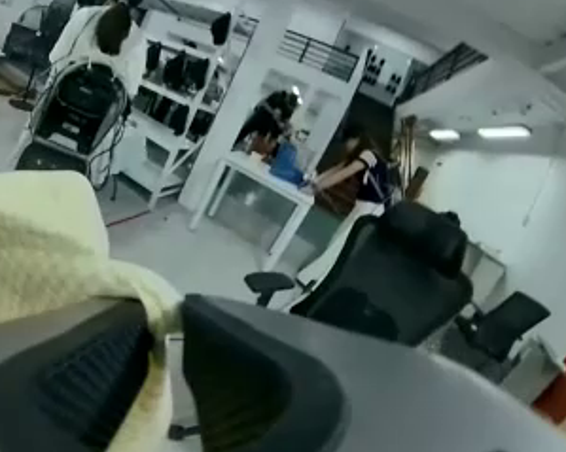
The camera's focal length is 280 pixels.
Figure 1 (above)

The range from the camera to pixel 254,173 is 224 centimetres.
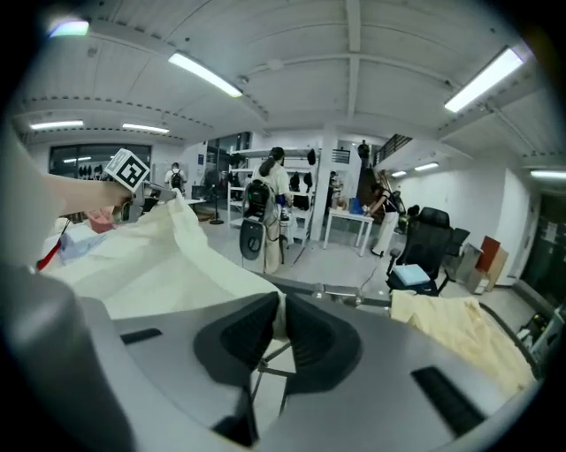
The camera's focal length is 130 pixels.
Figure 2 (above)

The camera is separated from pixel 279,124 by 269 centimetres.
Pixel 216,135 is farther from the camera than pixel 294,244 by 67 centimetres.
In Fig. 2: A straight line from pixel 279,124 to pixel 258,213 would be 267 centimetres long.
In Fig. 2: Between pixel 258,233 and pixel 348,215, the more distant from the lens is pixel 348,215.
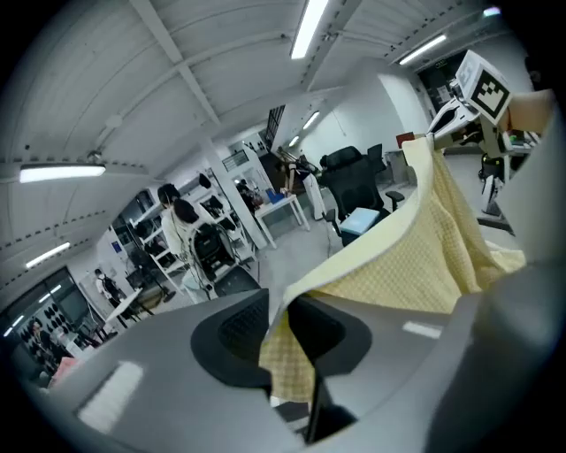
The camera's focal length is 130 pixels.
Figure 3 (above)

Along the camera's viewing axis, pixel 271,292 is 150 centimetres out.
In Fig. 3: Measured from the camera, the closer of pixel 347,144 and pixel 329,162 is pixel 329,162.
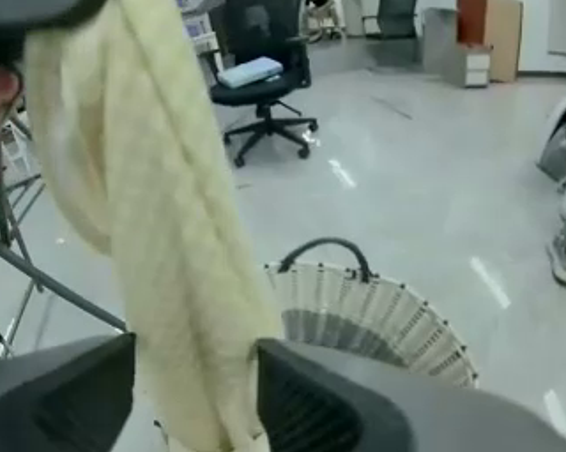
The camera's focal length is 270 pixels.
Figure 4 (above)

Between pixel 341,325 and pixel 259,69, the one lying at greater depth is pixel 259,69.
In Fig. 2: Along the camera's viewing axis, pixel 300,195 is 234 centimetres out.
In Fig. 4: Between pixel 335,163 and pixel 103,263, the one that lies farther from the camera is pixel 335,163.
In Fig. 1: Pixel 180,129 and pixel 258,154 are 76 centimetres apart.
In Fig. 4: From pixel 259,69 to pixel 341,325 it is 139 centimetres.
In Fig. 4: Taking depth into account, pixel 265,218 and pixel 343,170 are 53 centimetres apart.
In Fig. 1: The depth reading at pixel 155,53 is 199 centimetres.
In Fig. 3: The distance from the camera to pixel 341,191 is 126 centimetres.
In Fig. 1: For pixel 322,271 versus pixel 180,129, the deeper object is pixel 322,271.
